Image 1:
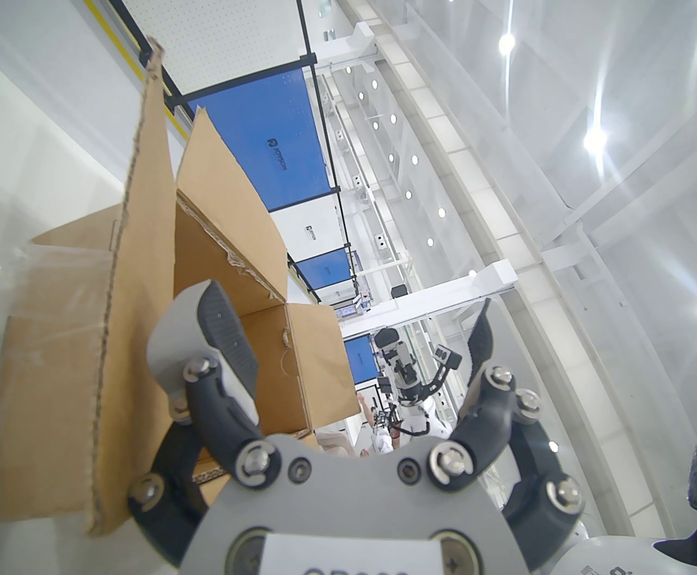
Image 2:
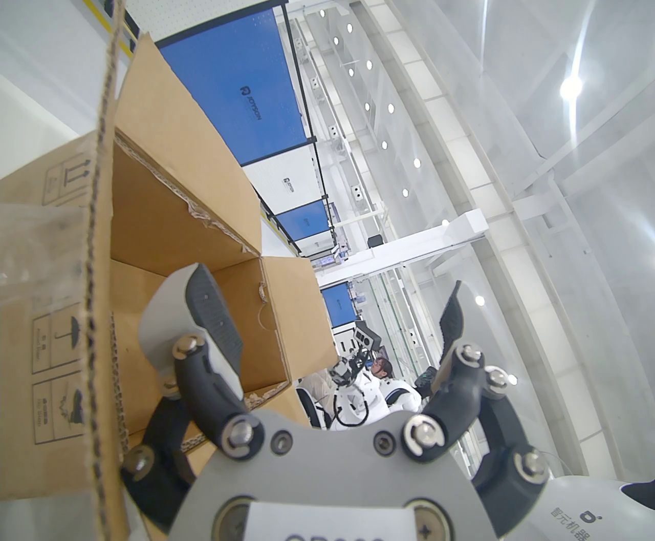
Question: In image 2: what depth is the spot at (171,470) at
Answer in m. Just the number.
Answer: 0.07

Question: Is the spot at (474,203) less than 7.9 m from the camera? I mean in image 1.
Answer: Yes.

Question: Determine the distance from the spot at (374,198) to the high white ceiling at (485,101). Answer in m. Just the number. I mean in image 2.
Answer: 3.59

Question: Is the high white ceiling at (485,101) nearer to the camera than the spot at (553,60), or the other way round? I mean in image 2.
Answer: spot at (553,60)

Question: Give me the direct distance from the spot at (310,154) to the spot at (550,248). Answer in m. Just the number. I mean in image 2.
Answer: 4.57

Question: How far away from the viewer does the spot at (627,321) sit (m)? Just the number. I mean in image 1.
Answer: 3.81

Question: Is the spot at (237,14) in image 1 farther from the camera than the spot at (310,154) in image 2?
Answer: No.

